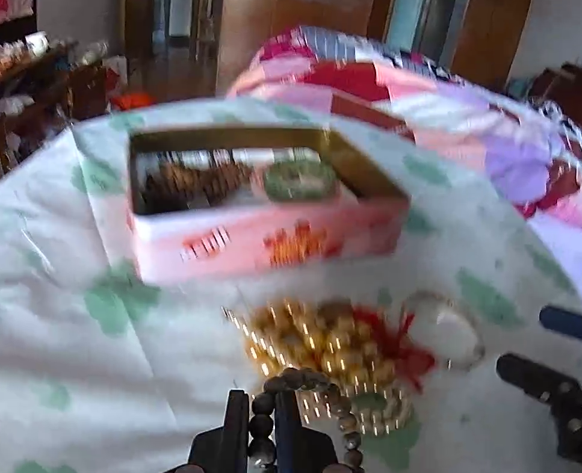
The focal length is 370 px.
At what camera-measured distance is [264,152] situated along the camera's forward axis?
0.364 m

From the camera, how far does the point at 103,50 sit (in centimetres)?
160.6

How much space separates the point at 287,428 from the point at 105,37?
3.163 metres

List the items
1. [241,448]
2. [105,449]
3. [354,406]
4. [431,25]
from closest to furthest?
[241,448] < [105,449] < [354,406] < [431,25]

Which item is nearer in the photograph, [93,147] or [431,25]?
[93,147]

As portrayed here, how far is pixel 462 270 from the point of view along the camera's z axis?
287 millimetres

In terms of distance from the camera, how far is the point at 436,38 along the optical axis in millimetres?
3006

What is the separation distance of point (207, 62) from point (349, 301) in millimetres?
3961

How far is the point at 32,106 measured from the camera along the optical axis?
1164mm

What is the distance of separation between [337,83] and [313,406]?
0.910 metres

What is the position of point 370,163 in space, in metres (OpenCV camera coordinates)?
(0.067, -0.063, 0.308)

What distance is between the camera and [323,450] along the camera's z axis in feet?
0.266

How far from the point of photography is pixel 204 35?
3701mm

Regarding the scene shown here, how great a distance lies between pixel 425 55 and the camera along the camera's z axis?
10.623ft

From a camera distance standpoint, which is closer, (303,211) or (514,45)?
(303,211)

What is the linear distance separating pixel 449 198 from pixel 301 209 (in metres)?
0.227

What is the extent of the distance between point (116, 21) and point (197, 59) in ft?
4.226

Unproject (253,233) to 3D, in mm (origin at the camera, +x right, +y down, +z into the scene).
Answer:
(-22, -2, 224)

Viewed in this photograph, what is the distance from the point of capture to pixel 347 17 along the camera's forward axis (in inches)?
105.88

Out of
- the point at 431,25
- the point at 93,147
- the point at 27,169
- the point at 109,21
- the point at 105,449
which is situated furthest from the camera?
the point at 431,25

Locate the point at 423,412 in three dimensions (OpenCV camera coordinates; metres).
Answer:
(0.074, 0.092, 0.176)

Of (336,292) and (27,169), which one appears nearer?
(336,292)

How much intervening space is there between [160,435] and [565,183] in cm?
103.0
